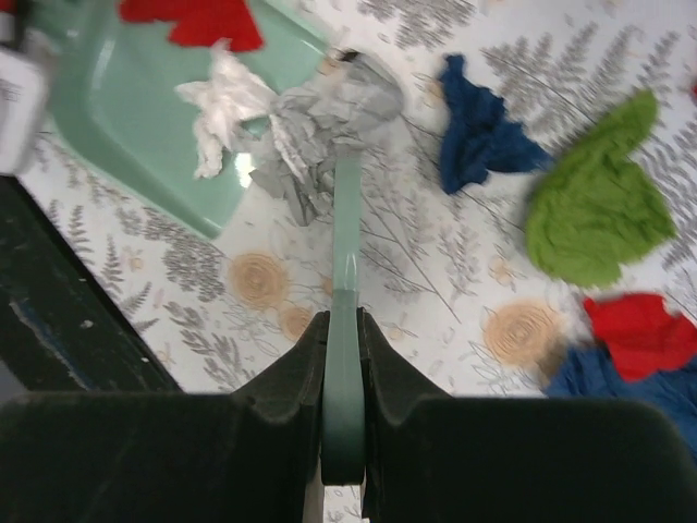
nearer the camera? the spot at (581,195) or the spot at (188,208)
The spot at (581,195)

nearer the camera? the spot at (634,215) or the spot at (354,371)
The spot at (354,371)

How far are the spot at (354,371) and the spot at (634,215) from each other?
20.0 centimeters

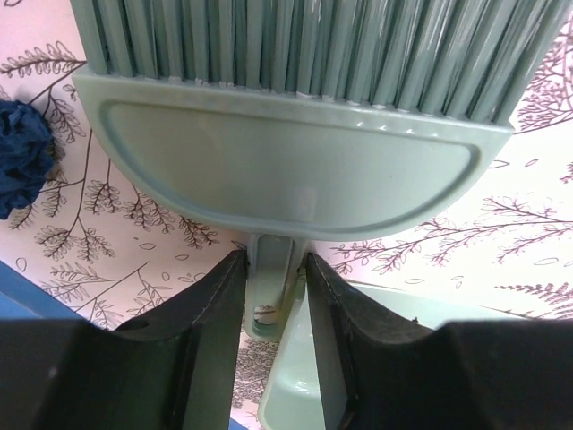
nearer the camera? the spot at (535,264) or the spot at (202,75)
The spot at (202,75)

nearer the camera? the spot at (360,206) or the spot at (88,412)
The spot at (88,412)

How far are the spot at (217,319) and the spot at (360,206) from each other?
6.5 centimeters

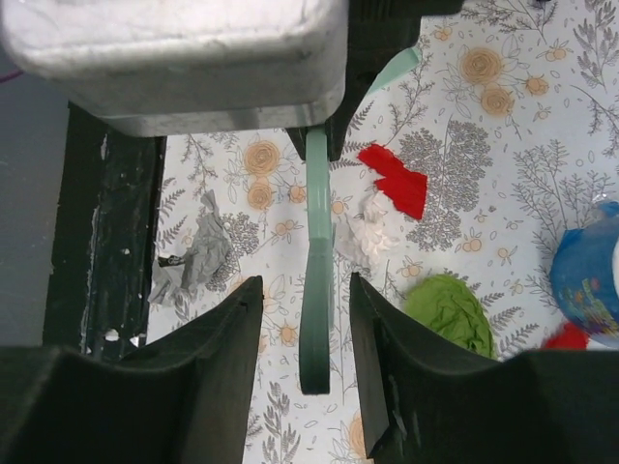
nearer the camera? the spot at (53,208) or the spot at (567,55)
The spot at (567,55)

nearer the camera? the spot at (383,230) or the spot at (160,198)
The spot at (383,230)

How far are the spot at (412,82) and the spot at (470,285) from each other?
20.9 centimeters

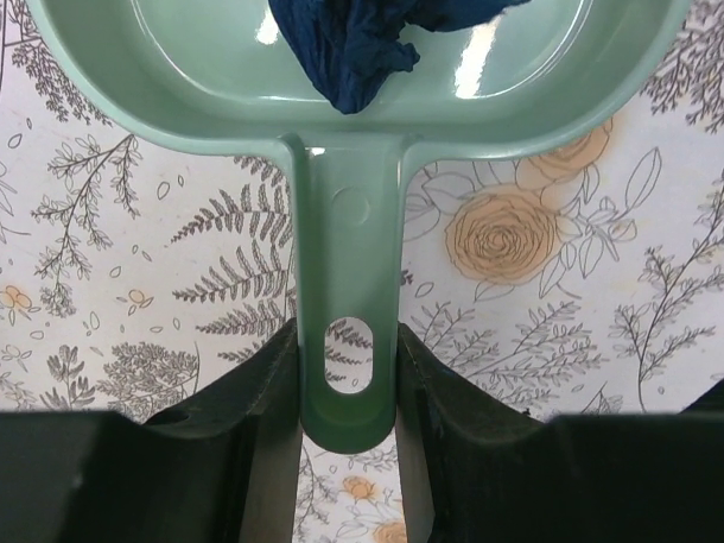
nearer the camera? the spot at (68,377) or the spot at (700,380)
The spot at (700,380)

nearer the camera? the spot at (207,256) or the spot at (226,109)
The spot at (226,109)

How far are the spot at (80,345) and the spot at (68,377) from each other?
3.0 centimeters

